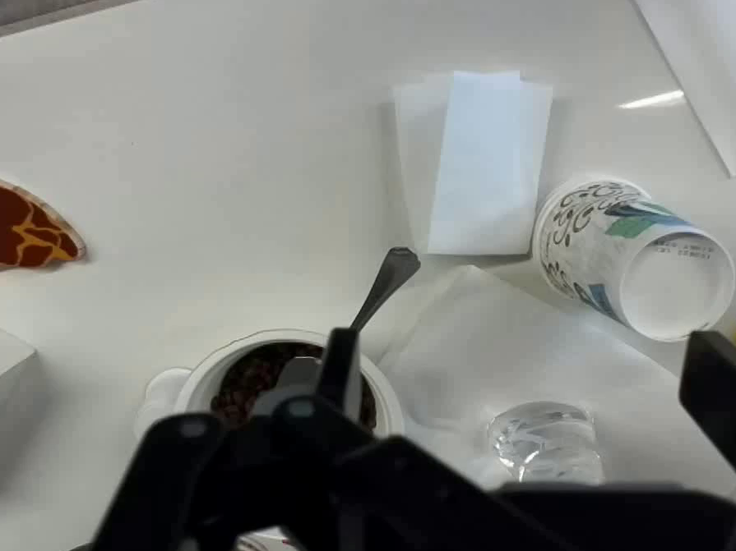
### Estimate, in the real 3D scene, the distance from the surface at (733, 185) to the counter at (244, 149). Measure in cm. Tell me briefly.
Best guess: 34.1 centimeters.

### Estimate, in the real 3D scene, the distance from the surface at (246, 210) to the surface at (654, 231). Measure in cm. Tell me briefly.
Best guess: 26.2 centimeters.

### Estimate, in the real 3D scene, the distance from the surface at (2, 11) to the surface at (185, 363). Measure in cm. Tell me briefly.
Best guess: 107.7 centimeters.

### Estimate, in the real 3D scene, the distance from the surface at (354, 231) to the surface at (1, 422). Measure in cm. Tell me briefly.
Best guess: 30.4 centimeters.

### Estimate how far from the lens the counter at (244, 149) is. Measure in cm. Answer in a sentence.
It's about 41.3 centimeters away.

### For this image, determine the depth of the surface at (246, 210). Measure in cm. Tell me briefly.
42.3 centimeters from the camera.

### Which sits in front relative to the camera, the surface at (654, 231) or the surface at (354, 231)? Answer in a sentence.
The surface at (654, 231) is the nearer one.

